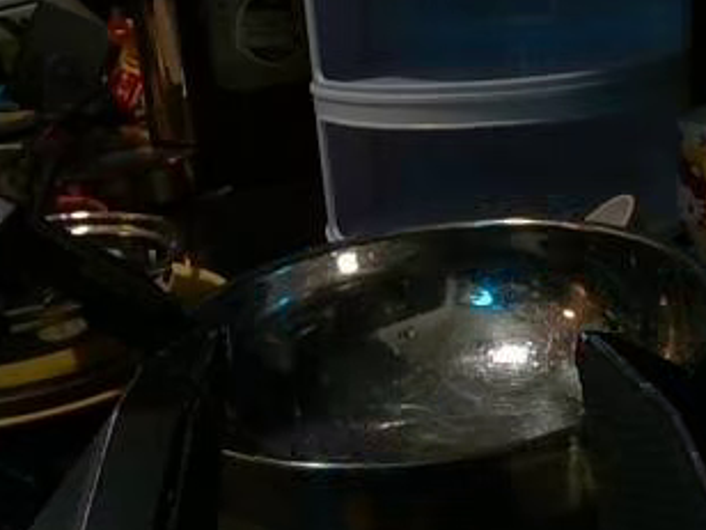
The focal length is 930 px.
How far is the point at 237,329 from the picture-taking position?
0.31 meters

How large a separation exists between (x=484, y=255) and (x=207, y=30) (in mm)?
534

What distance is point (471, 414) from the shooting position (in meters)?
0.28

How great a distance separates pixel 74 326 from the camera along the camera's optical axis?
42.5 cm

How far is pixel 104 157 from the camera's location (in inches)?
31.44

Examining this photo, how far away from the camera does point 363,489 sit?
0.21m

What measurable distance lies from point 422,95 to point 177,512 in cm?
45.1

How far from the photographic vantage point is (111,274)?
288 millimetres

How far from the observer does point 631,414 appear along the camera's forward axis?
97 mm

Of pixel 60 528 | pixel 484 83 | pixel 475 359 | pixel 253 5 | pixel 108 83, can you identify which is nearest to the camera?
pixel 60 528

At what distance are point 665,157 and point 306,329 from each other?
302 millimetres

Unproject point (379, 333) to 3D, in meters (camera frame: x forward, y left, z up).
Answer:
(0.326, -0.009, -0.023)

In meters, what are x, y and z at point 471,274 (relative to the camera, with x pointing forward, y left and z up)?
(0.332, -0.042, -0.002)

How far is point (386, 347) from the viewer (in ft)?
1.05

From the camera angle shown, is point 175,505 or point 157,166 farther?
point 157,166

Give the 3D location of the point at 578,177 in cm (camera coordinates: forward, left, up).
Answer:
(52.9, -12.9, 5.1)

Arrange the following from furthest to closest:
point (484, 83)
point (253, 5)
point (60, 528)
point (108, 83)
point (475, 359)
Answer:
point (108, 83) → point (253, 5) → point (484, 83) → point (475, 359) → point (60, 528)

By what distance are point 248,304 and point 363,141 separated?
10.57 inches

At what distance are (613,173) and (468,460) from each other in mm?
359

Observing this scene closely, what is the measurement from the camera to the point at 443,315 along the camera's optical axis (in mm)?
326

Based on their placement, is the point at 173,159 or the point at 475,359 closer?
the point at 475,359

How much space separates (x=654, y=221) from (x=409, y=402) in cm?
30.9

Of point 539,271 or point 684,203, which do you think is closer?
point 539,271
